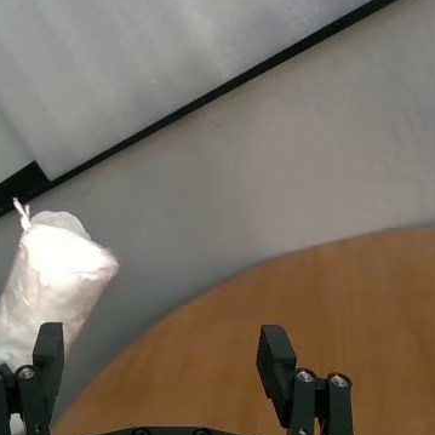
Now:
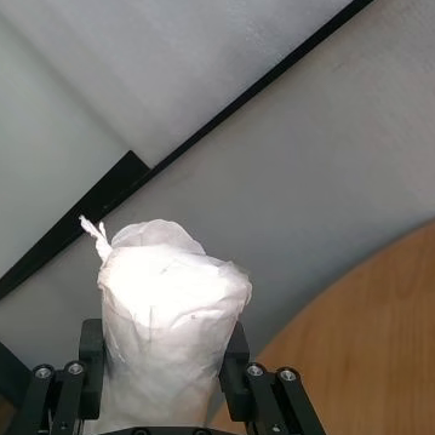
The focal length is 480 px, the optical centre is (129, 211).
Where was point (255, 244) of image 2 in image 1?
[130, 263]
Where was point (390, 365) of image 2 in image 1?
[216, 366]
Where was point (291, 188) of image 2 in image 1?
[167, 218]
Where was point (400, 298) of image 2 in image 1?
[233, 317]
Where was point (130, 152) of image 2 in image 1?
[34, 162]
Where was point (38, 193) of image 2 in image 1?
out of view
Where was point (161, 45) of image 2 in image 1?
[79, 76]
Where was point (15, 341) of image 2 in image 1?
out of view
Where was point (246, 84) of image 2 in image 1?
[143, 124]
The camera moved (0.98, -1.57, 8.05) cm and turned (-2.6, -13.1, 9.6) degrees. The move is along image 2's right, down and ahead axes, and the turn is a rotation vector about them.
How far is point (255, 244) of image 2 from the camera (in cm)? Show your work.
In image 1: (130, 263)
Lens distortion: small
Corrected for the turn = (130, 263) rotated by (2.6, 13.1, -9.6) degrees = (248, 232)
Disparity in y = 232 − 244 = -12 px
Pixels from centre = 232 − 211 = 21 px
Depth = (focal length × move down − pixels from centre × move ahead) ÷ disparity = (480 × (-1.57) − 21 × 8.05) ÷ (-12) = (-753.6 − 169.05) ÷ (-12) = -922.65 ÷ (-12) = 76.9 cm
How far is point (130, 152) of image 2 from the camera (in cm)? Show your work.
In image 1: (34, 162)
Lens distortion: small
Corrected for the turn = (34, 162) rotated by (2.6, 13.1, -9.6) degrees = (136, 148)
Disparity in x = 136 − 130 = 6 px, too small to triangulate
Depth by eye ≈ 76.5 cm
